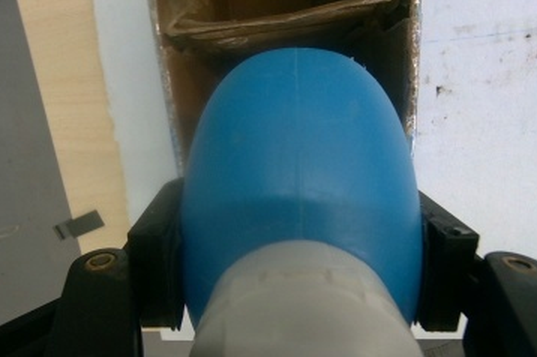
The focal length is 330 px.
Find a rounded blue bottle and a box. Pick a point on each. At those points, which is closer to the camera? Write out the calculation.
Rounded blue bottle: at (299, 173), depth: about 7.1 cm
Box: at (215, 30), depth: about 14.9 cm
Depths: 7.1 < 14.9
Answer: rounded blue bottle
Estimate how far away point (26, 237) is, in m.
1.151
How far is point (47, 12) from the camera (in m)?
0.315
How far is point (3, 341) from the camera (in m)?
0.064
